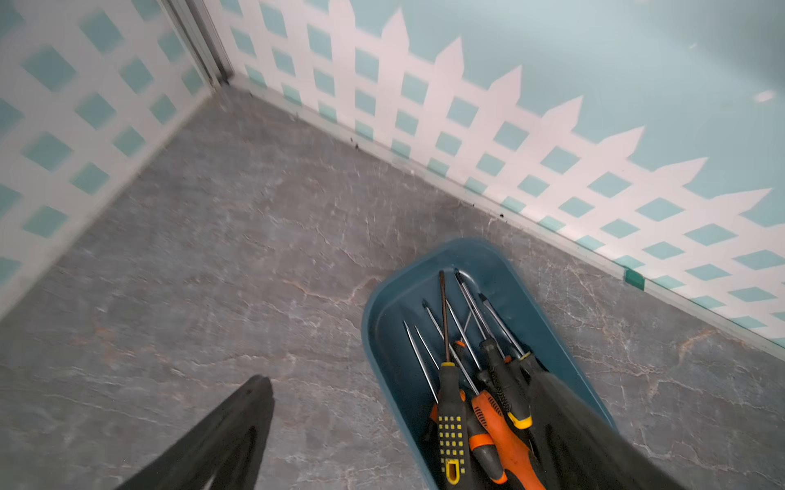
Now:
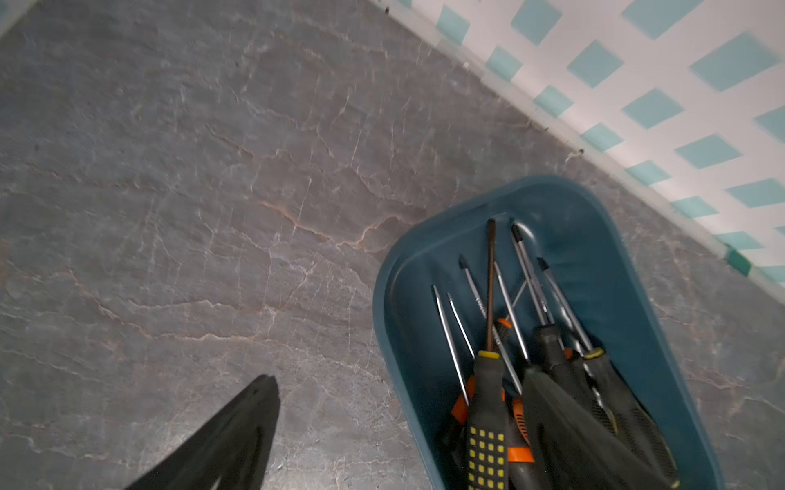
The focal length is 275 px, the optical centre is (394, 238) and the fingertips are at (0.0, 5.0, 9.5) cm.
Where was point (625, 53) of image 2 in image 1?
[505, 156]
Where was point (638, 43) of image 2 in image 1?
[511, 150]
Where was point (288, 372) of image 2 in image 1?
[306, 402]
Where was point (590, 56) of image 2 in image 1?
[486, 159]
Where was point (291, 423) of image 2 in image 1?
[311, 443]
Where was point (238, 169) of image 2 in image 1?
[265, 260]
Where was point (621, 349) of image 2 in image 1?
[541, 349]
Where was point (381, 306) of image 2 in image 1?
[367, 339]
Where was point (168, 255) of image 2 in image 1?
[219, 325]
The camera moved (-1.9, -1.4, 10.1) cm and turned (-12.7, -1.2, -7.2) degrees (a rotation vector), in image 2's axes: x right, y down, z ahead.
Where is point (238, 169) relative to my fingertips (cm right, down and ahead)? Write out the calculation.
In image 1: (265, 260)
Lens distortion: small
Without the rotation = (265, 260) rotated by (12.7, 1.2, 7.2) degrees = (272, 183)
Disparity in x = 272 - 238 = 34 px
Pixels from centre = 272 - 394 = -122 px
Depth = (focal length · move right - pixels from centre · move ahead) / disparity = (275 · (-1.9) - (-122) · 10.1) / 34 = (-522.5 - (-1232.2)) / 34 = 709.7 / 34 = 20.9 cm
Right of the camera ≈ -12.0 cm
Down from the camera ≈ -4.9 cm
From the fingertips = (right, down, depth) - fingertips = (-12.0, -4.9, 20.9) - (0.0, 5.0, 9.5) = (-12.0, -9.9, 11.4) cm
If I closed now, would that point be between the fingertips? no
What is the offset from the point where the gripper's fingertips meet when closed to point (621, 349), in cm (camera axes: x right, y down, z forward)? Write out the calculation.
In image 1: (541, 349)
Lens distortion: small
Without the rotation = (541, 349) rotated by (12.7, 1.2, 7.2) degrees = (528, 300)
Disparity in x = 528 - 621 = -93 px
Pixels from centre = 528 - 394 = 134 px
Depth = (focal length · move right - pixels from centre · move ahead) / disparity = (275 · (-1.9) - 134 · 10.1) / (-93) = (-522.5 - 1353.4) / (-93) = -1875.9 / (-93) = 20.2 cm
Right of the camera ≈ 16.8 cm
Down from the camera ≈ 7.7 cm
From the fingertips = (right, down, depth) - fingertips = (16.8, 7.7, 20.2) - (0.0, 5.0, 9.5) = (16.8, 2.7, 10.7) cm
If I closed now, would that point be between the fingertips? no
